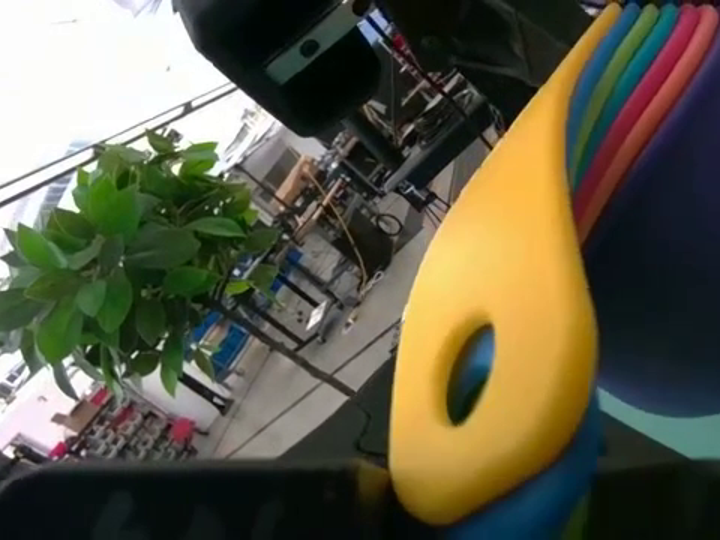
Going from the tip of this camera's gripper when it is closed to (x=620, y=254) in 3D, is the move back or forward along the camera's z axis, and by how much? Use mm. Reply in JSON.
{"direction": "back", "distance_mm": 26}

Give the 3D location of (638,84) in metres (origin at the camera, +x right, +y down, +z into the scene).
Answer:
(0.046, -0.031, 0.076)

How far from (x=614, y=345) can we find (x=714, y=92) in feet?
0.16

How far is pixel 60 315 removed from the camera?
31.5 centimetres

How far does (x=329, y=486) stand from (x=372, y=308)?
13.299 ft

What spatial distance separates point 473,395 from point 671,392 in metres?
0.06

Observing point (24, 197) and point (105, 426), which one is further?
point (105, 426)

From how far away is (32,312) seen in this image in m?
0.32

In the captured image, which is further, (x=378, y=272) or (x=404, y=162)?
(x=378, y=272)

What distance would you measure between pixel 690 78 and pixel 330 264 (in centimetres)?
466.8

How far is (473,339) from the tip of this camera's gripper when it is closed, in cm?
3.9

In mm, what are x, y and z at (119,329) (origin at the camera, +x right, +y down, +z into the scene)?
(-157, 39, 335)

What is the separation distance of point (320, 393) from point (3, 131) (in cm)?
257.5

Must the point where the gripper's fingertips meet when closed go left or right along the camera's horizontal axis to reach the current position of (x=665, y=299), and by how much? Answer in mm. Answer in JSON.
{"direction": "right", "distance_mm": 35}

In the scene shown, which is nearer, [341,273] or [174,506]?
[174,506]

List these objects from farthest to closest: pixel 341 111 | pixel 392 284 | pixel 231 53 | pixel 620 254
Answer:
pixel 392 284 > pixel 341 111 > pixel 231 53 > pixel 620 254

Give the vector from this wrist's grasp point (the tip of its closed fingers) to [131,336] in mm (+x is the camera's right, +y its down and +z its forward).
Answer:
(-173, 25, 233)

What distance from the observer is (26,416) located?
450.9cm

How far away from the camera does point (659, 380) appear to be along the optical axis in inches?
3.66

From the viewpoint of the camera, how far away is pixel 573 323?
0.183 feet

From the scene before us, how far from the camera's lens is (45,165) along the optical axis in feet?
10.31

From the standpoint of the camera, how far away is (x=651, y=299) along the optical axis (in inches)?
3.32

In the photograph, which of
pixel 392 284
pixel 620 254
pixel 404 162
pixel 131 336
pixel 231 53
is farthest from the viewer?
pixel 392 284

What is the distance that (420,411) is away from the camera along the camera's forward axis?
71 mm

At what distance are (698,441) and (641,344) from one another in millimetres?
263

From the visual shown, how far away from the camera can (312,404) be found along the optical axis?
381.5cm

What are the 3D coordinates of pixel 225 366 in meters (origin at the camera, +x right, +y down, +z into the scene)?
(-1.491, 1.091, 5.636)
